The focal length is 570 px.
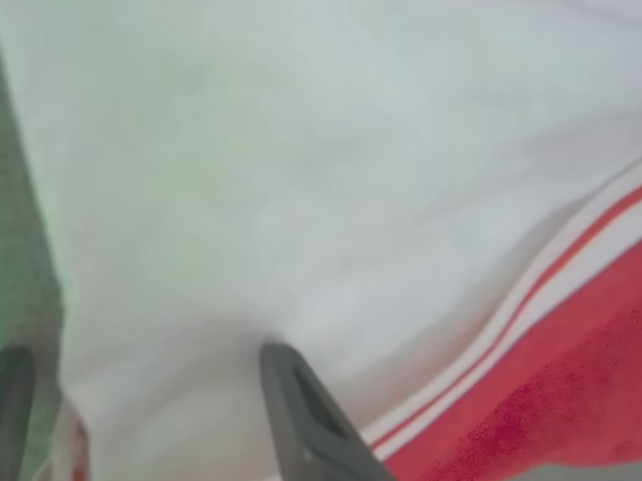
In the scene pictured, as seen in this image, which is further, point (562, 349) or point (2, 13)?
point (562, 349)

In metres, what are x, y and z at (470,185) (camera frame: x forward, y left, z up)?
(0.116, -0.026, 0.010)

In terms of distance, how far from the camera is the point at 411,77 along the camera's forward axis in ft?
0.332

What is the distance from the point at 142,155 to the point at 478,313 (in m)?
0.073

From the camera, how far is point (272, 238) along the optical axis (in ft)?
0.332

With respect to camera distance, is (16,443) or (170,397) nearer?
(16,443)

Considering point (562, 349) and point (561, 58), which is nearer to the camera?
point (561, 58)

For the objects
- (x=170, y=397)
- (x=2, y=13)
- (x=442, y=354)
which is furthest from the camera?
(x=442, y=354)

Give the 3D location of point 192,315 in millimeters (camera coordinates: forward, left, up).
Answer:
(99, 22, -13)

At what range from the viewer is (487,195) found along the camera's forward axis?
11.9 centimetres

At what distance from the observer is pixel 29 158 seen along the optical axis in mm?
85

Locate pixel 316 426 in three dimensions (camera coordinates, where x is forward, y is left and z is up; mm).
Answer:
(82, 1, -26)

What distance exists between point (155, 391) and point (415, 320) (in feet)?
0.172

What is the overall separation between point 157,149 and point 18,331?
0.134ft

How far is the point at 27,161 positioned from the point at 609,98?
0.102 meters

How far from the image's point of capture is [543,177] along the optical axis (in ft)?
0.399

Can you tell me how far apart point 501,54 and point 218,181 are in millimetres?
52

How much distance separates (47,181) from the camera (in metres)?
0.085

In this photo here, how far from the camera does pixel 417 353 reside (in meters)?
0.122

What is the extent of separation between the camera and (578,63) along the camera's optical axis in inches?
4.46

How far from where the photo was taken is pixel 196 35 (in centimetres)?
8.3

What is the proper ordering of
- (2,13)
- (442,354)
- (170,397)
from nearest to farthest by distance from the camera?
(2,13), (170,397), (442,354)

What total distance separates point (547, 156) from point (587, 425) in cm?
7.2
